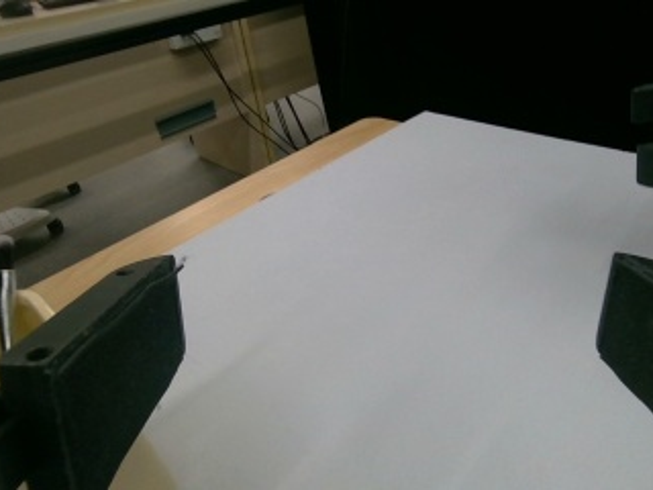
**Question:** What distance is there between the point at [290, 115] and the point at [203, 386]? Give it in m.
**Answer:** About 1.73 metres.

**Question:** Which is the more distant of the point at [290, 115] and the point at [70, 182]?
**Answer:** The point at [290, 115].

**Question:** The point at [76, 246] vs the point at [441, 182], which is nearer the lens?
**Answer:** The point at [441, 182].

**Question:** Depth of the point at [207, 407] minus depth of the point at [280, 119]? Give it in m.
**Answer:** About -1.56 metres.

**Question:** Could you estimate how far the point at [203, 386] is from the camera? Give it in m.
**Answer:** About 0.28 metres.

